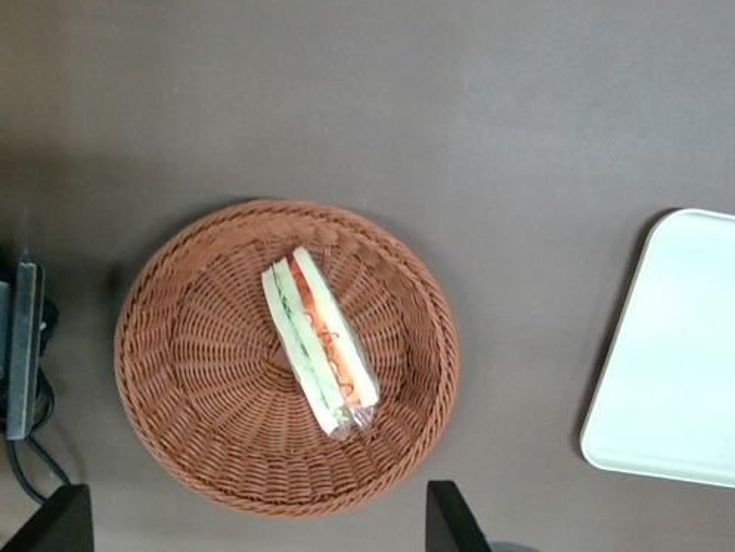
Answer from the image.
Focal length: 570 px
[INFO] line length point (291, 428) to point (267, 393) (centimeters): 4.4
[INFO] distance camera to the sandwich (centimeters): 43.8
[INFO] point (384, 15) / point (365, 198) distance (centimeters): 14.8
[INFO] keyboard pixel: not found
